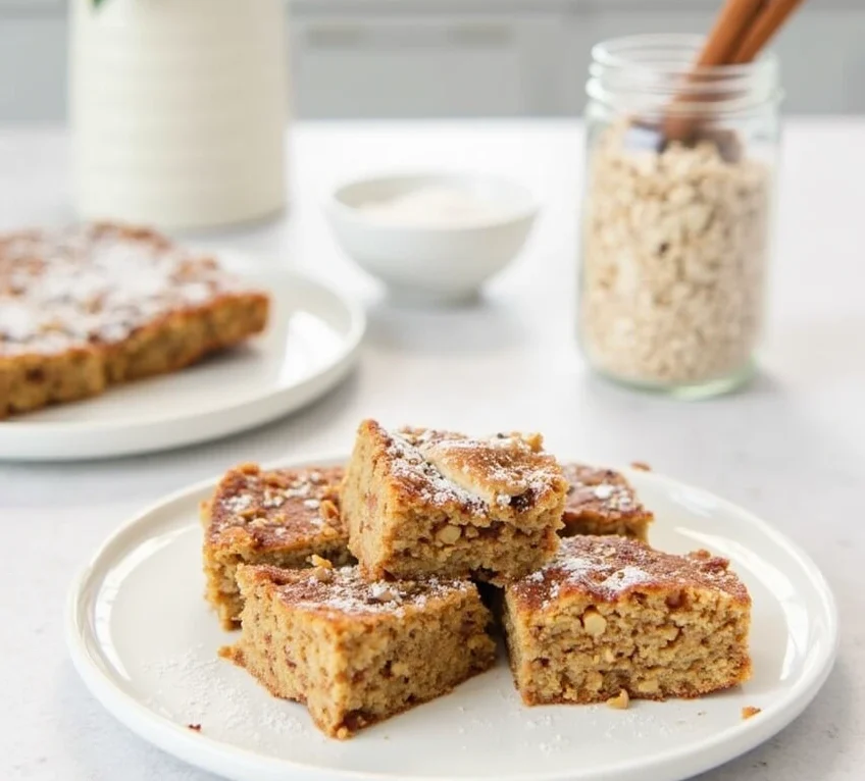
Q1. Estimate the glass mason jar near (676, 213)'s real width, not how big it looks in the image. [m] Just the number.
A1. 0.072

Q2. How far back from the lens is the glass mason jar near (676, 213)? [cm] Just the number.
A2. 81.0

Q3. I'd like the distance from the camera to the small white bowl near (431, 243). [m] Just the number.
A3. 0.919

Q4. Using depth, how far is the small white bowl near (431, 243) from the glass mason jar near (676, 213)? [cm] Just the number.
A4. 14.3

